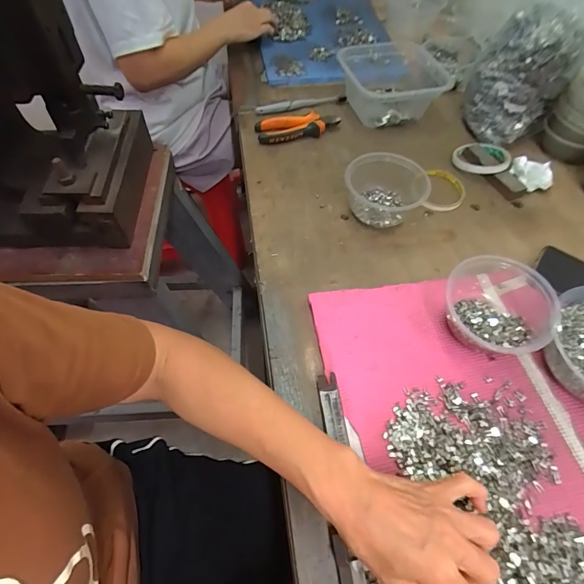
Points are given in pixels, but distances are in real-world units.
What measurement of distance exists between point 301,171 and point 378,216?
0.513 ft

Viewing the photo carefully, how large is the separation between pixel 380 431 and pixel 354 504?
0.340 feet

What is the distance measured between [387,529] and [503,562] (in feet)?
0.410

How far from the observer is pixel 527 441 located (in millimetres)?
373

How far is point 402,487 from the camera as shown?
0.300 metres

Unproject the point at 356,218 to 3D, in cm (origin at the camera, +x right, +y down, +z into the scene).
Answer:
(9.4, -11.0, 53.7)

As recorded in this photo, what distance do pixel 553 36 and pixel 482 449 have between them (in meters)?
0.594

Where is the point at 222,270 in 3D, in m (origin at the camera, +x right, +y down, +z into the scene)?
(-0.185, -0.060, 0.961)

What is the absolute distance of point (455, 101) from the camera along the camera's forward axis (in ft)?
2.393

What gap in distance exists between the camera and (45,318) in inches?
10.01

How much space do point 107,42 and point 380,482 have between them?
0.824 metres

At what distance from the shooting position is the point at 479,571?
27.8 cm

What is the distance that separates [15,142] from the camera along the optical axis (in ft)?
1.464

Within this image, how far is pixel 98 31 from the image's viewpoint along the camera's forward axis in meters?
0.650

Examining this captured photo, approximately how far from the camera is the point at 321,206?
1.812 feet

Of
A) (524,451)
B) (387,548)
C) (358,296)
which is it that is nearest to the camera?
(387,548)

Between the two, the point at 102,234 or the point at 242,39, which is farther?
the point at 242,39

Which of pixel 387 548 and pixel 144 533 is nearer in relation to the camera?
pixel 387 548

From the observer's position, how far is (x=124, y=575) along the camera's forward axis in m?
0.381

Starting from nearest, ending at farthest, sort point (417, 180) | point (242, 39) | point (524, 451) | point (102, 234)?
point (524, 451) → point (102, 234) → point (417, 180) → point (242, 39)

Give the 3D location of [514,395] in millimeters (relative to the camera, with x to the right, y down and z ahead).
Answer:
(236, 109, 399)

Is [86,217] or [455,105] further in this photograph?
[455,105]

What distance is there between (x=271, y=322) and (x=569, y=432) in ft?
1.088
